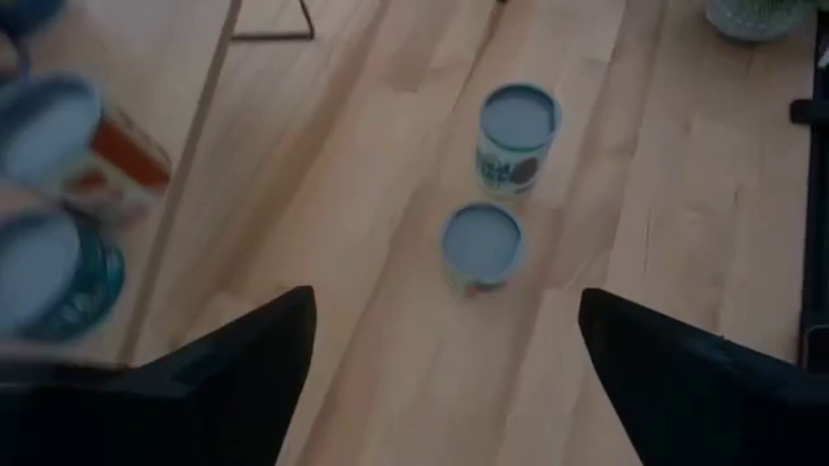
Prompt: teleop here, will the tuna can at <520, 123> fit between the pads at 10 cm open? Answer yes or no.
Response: yes

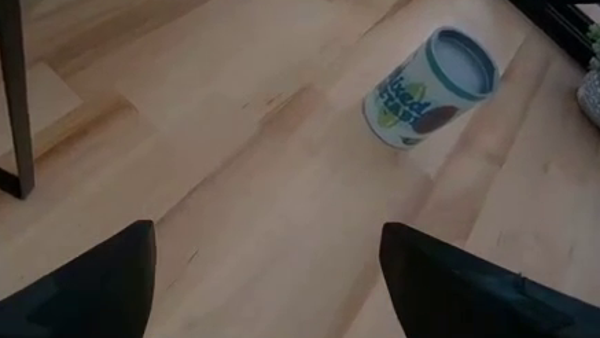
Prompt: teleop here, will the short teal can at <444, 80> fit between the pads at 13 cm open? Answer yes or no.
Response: yes

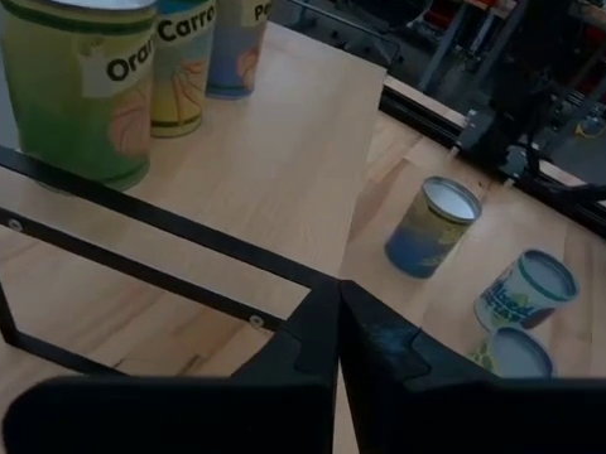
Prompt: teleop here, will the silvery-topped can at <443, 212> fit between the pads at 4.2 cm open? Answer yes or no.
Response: no

